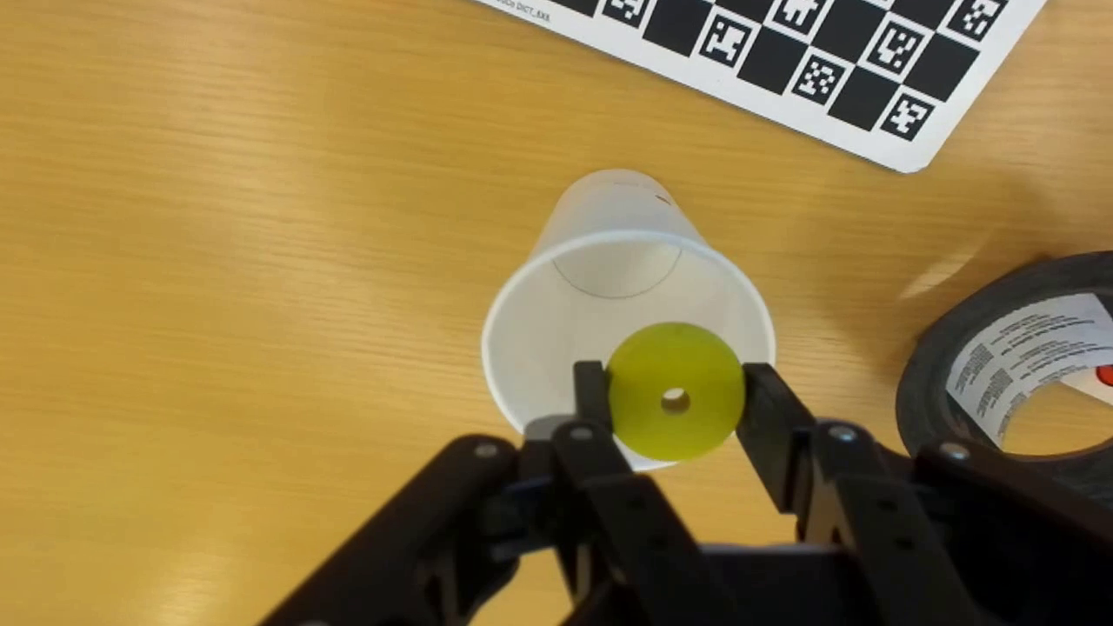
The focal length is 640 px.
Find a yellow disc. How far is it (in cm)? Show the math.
Position in the image: (677, 364)
Edges: (675, 322), (675, 461)
Size in pixels = 461 - 322 = 139 px
True size ≈ 3.7 cm
Depth = focal length × true size / size in pixels = 640 × 3.7 / 139 = 17.0 cm
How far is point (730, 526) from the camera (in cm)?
38.2
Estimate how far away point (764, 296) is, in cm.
30.3
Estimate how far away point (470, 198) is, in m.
0.283
